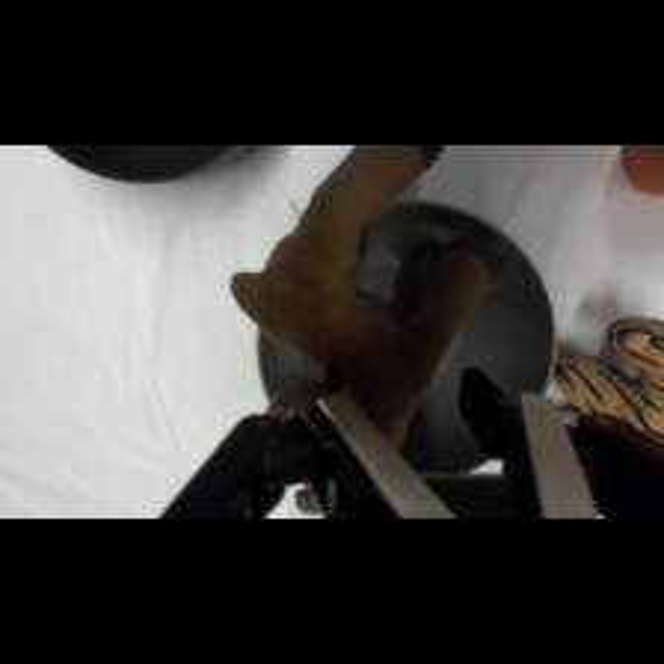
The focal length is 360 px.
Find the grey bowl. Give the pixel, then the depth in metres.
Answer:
(511, 318), 0.237 metres

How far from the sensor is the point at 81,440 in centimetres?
30.5

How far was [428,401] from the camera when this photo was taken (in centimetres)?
26.7

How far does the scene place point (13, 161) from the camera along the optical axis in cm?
26.4

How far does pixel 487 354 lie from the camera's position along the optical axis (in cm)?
25.5

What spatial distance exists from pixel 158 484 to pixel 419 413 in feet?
0.753

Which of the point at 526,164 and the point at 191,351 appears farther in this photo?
the point at 191,351

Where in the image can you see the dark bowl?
(140, 158)

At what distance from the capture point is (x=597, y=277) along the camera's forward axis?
9.97 inches

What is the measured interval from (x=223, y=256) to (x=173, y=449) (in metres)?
0.167

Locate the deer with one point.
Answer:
[348,289]

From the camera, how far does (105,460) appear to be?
0.308 m

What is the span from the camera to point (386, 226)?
22.5cm

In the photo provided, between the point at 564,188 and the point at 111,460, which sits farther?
the point at 111,460

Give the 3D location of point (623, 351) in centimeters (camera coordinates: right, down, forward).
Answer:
(17.5, 0.9, 21.5)

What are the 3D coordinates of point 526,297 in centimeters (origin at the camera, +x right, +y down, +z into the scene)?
(11.8, -2.4, 21.9)

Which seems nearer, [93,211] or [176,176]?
[176,176]

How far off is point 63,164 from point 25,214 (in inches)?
1.98

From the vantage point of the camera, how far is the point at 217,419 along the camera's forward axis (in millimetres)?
294

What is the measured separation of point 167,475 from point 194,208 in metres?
0.221
